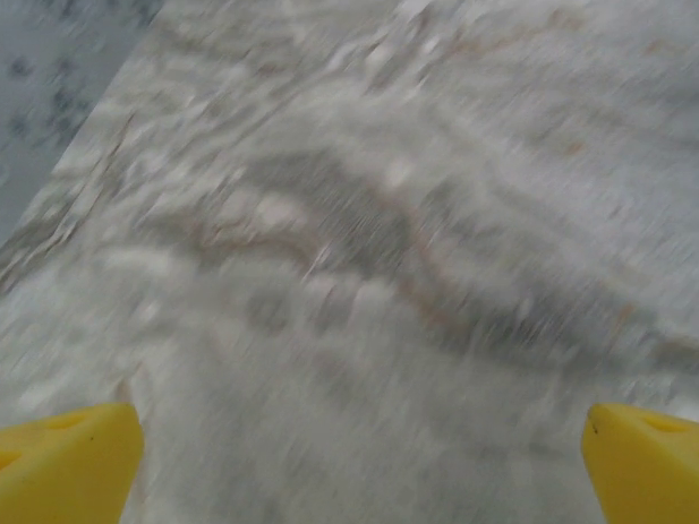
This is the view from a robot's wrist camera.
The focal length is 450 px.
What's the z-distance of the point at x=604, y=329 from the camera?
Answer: 137 mm
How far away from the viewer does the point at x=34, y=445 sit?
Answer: 72 mm
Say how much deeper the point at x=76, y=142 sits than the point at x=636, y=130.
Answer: 70 mm
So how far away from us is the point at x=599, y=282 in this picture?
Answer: 144 mm
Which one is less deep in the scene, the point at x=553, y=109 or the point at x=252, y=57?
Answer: The point at x=553, y=109
